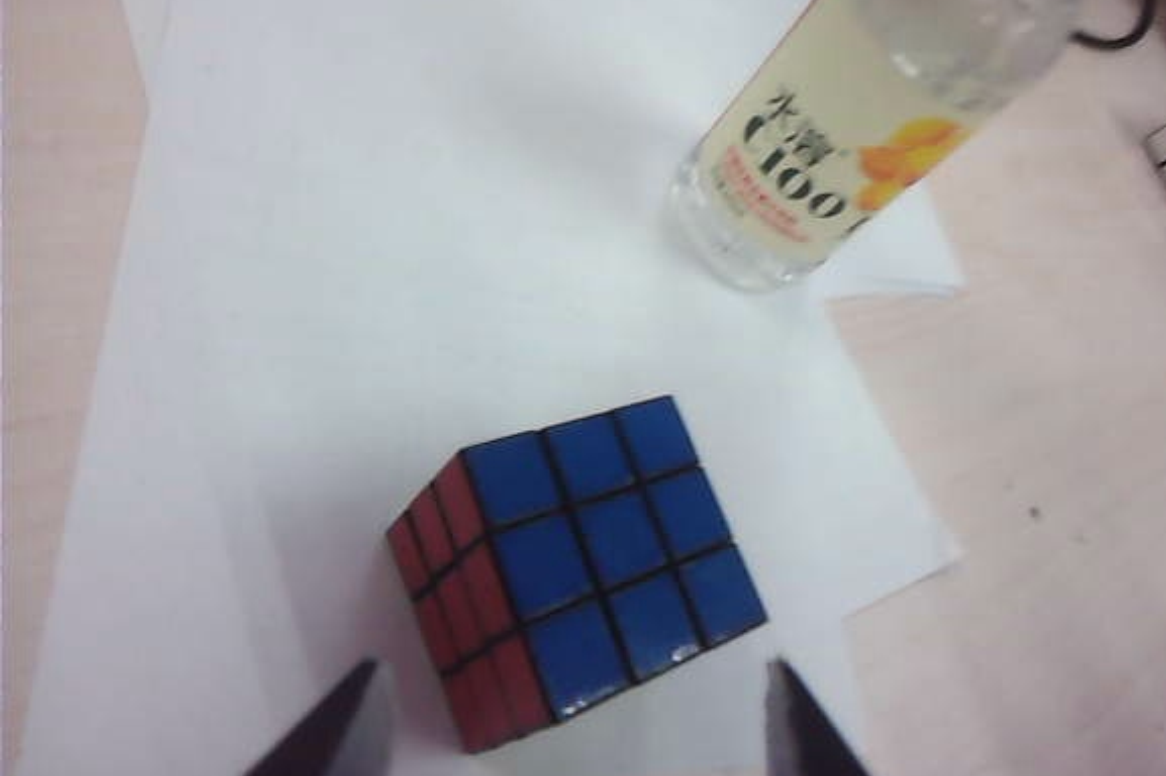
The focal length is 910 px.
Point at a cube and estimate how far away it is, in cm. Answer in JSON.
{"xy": [568, 558], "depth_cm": 19.0}
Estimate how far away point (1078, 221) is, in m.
0.477
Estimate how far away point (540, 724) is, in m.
0.179
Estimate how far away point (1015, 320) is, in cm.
40.8
